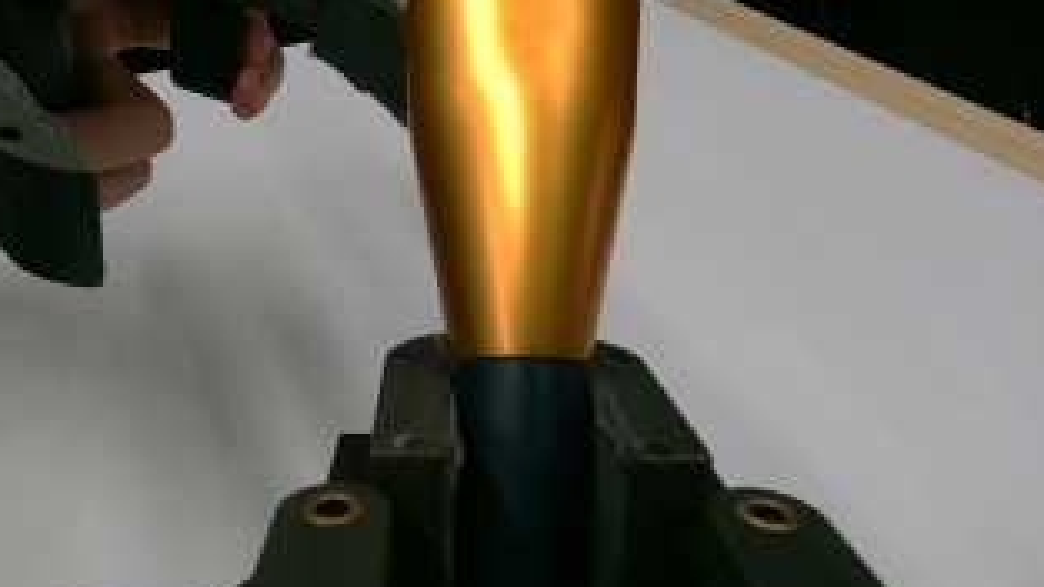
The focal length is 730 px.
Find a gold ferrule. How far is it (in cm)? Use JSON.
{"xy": [522, 18], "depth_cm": 7.7}
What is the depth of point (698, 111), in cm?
40.0
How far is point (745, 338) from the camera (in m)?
0.272
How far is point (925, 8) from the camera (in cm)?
114.1
